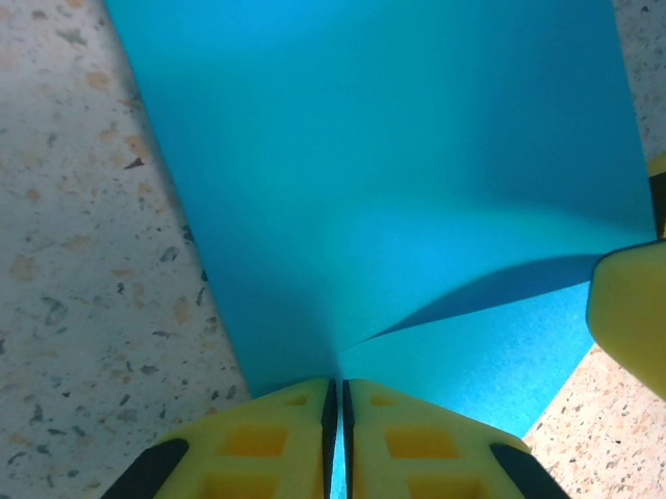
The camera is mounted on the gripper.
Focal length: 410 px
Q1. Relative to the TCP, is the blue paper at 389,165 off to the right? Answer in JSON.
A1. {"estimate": true}

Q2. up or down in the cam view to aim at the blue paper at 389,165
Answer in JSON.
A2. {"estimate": "up"}

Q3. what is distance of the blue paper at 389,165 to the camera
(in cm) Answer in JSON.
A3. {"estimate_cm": 8.7}

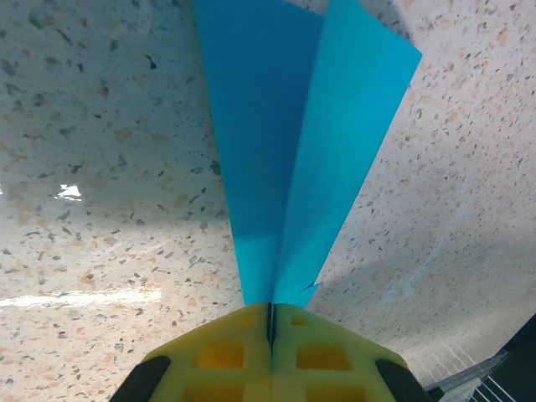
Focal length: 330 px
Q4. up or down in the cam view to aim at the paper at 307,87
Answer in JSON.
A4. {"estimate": "up"}

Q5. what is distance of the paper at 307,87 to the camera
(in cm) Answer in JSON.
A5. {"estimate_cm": 9.6}

